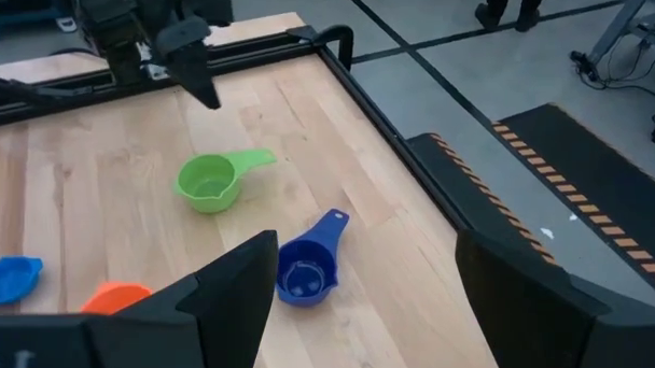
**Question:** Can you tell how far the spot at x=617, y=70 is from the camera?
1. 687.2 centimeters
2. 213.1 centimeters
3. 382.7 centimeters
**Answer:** 2. 213.1 centimeters

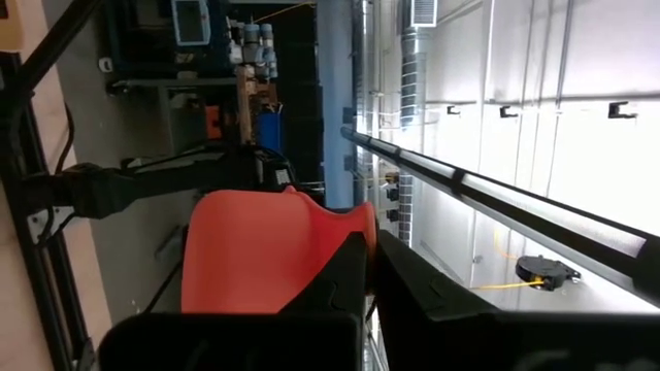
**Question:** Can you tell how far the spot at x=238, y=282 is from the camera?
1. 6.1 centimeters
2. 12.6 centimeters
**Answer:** 2. 12.6 centimeters

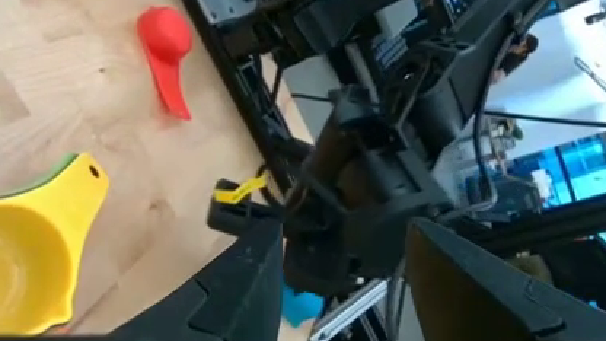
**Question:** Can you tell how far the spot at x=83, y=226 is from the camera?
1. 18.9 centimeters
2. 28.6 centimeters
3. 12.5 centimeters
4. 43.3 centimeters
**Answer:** 2. 28.6 centimeters

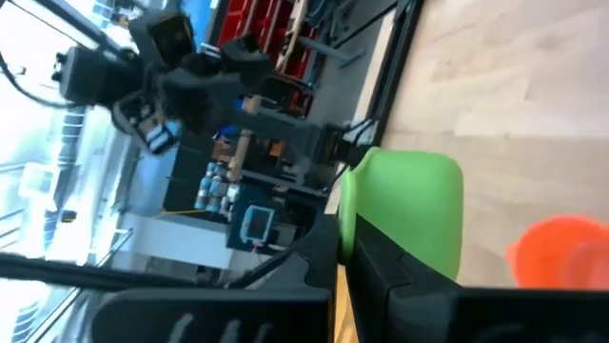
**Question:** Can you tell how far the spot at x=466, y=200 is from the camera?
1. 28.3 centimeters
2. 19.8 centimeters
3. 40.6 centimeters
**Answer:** 3. 40.6 centimeters

